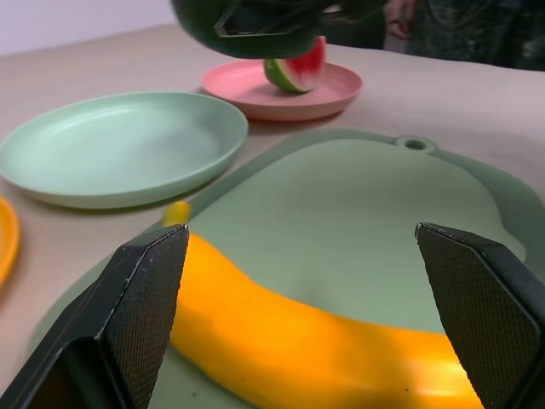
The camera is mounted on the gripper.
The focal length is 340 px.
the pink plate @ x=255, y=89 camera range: 42 centimetres
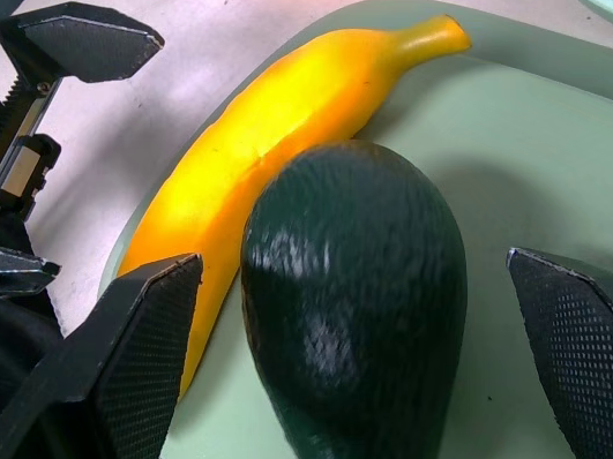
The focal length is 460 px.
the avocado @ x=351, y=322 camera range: 8 centimetres
